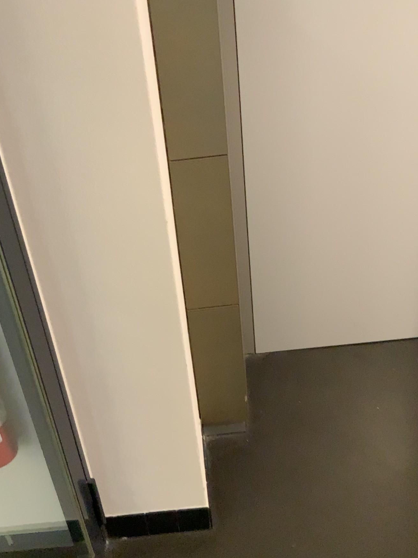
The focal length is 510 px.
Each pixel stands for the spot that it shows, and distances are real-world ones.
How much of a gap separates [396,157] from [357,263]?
47 cm

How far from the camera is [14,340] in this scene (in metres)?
1.26

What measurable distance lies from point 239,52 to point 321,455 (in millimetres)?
1466

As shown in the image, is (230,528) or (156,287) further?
(230,528)

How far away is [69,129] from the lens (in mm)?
1066

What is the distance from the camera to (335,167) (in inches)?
80.0

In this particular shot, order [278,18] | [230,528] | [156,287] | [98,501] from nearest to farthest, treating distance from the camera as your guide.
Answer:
1. [156,287]
2. [98,501]
3. [230,528]
4. [278,18]

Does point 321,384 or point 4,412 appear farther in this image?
point 321,384

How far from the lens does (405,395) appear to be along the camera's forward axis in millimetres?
2066

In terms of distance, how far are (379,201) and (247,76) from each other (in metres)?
0.74

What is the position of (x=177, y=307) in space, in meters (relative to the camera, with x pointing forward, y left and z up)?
(1.31, 0.08, -0.07)

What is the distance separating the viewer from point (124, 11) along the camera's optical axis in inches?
38.1

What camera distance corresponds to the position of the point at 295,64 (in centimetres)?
184

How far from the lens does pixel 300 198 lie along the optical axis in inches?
82.2

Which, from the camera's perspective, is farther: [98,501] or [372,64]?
[372,64]

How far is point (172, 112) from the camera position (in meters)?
1.41

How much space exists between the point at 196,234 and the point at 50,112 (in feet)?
2.11

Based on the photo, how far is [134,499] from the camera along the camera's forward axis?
1.59 m

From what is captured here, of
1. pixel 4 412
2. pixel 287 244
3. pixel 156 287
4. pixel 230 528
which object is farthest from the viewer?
pixel 287 244

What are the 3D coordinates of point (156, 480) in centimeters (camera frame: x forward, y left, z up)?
(156, 16, -61)

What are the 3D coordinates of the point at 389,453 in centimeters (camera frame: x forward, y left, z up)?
(182, -63, -61)

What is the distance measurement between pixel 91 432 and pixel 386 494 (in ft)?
3.20

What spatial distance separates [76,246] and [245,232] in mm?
1019
